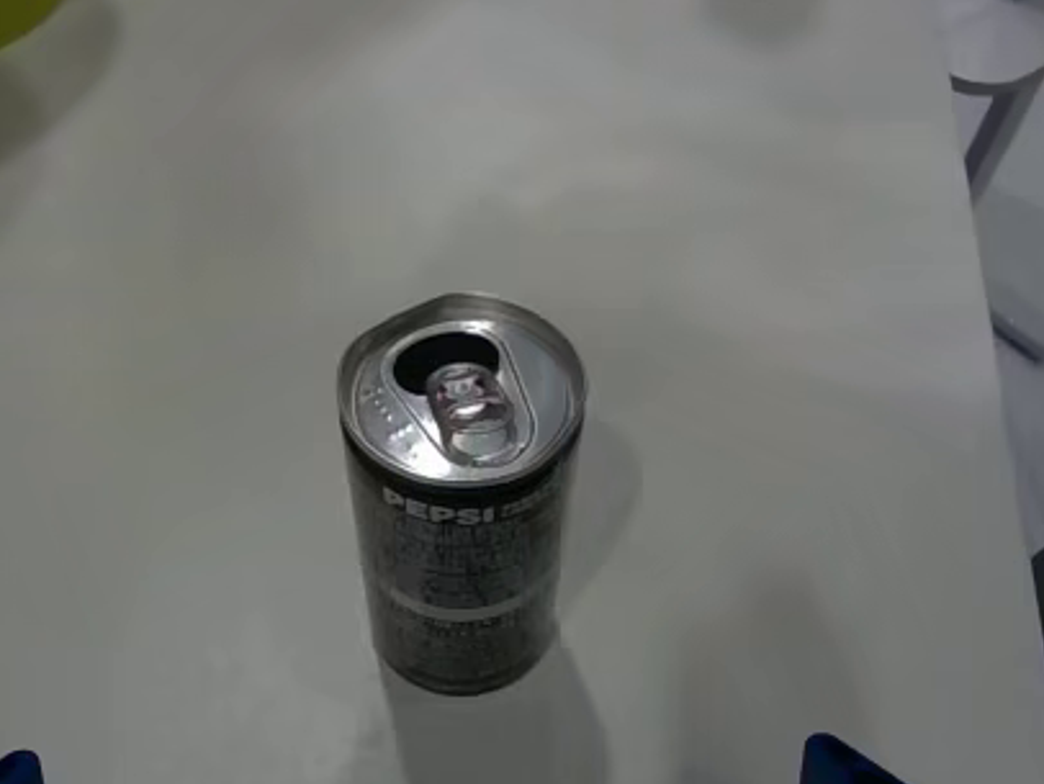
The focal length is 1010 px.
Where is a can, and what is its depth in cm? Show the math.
Location: (461, 445)
Edges: (353, 493), (567, 493)
Size in the image = 567 - 353 = 214 px
Actual size ≈ 4.7 cm
Depth = focal length · actual size / size in the image = 1010 · 4.7 / 214 = 22.2 cm
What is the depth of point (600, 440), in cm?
33.5
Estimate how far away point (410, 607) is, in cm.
24.5
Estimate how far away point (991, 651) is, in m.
0.286
